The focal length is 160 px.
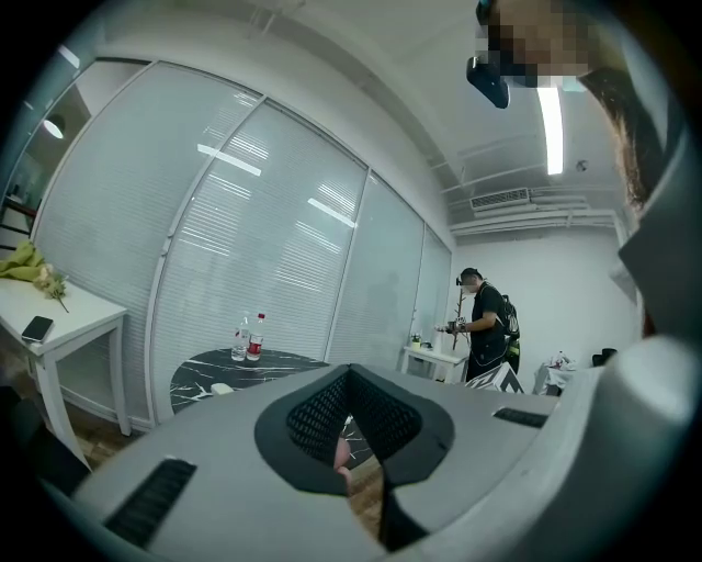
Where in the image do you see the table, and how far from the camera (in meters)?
(218,369), 0.481 meters

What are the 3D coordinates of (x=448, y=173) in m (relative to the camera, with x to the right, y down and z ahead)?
(1.509, -1.674, 2.121)

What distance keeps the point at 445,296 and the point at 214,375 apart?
284.3 cm

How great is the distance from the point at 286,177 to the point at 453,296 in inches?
110.35

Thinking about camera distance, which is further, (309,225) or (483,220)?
(483,220)

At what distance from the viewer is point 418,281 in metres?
1.89

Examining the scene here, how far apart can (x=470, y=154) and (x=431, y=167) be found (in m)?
0.61

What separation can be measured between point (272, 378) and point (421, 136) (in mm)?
2958

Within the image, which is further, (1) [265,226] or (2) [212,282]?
(1) [265,226]

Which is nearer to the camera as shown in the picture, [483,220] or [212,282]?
[212,282]

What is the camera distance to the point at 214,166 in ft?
2.18

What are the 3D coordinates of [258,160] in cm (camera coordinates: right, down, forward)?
(-58.5, -74.9, 81.9)

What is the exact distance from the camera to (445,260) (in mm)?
2443

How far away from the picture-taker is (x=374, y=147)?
1.41 meters

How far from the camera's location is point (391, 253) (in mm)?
1566

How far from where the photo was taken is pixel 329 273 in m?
1.16

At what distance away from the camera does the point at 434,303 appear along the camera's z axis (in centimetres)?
219.2

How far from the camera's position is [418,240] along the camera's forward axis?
6.195 ft
